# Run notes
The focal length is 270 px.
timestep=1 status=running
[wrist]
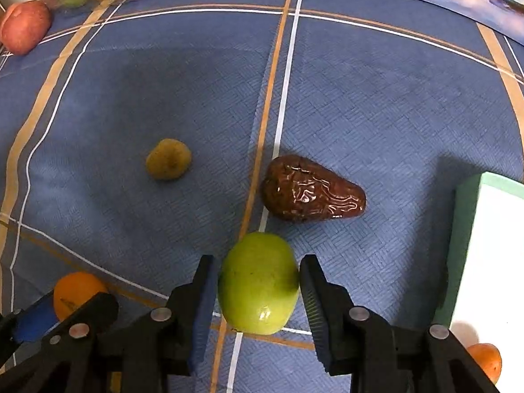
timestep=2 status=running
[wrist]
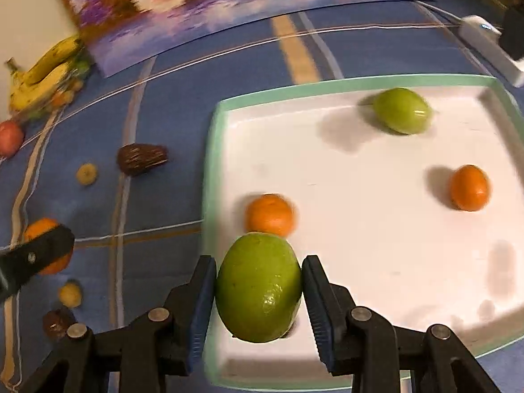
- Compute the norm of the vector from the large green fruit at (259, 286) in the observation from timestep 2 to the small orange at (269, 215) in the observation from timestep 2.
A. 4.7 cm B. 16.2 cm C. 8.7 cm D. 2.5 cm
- C
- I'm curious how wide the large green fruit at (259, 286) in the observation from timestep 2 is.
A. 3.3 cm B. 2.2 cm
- A
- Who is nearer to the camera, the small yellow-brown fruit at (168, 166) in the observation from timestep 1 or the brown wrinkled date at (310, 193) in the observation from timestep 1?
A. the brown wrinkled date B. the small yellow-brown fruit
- A
